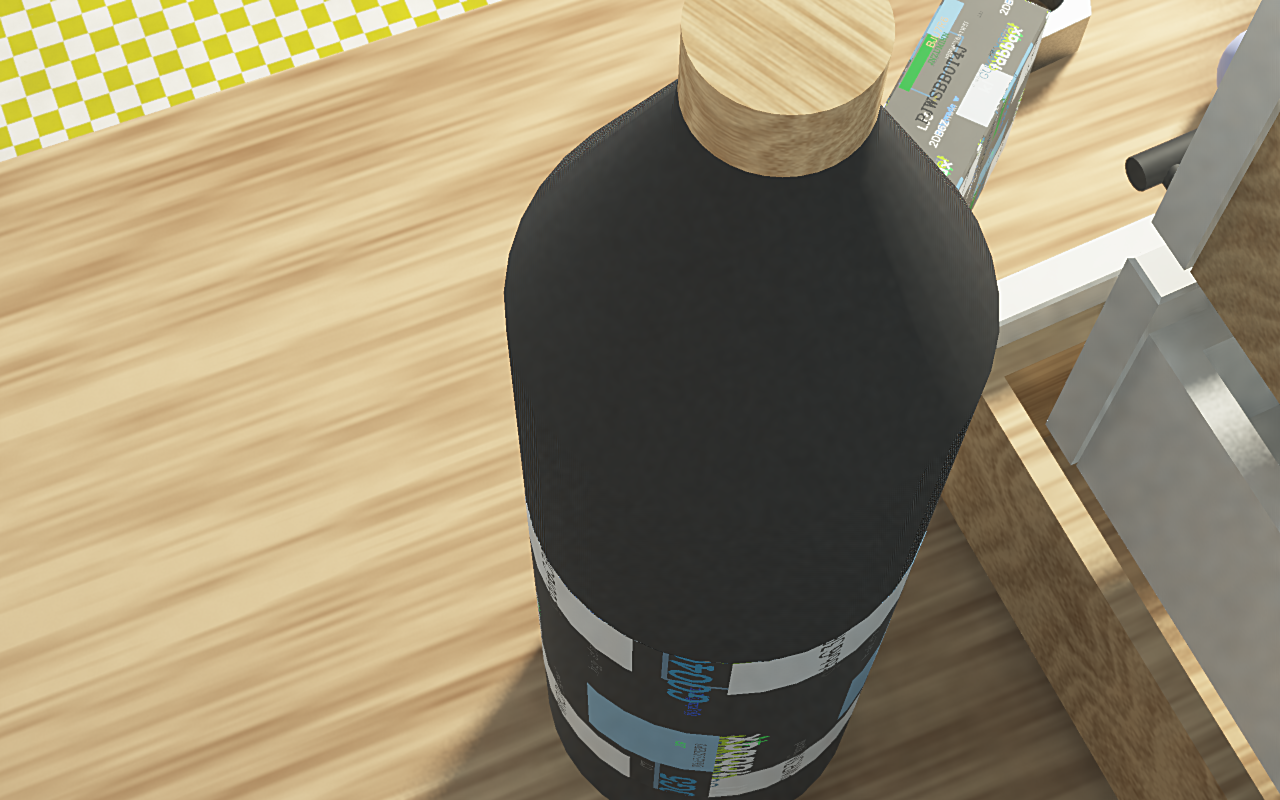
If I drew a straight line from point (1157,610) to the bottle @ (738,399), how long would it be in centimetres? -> 28.0 centimeters.
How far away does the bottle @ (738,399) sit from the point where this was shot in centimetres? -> 30.1 centimeters.
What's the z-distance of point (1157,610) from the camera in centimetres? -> 54.1 centimeters.
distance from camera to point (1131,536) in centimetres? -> 44.2 centimeters.
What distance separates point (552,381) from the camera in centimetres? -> 32.0 centimeters.
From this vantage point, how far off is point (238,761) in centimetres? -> 53.4 centimeters.
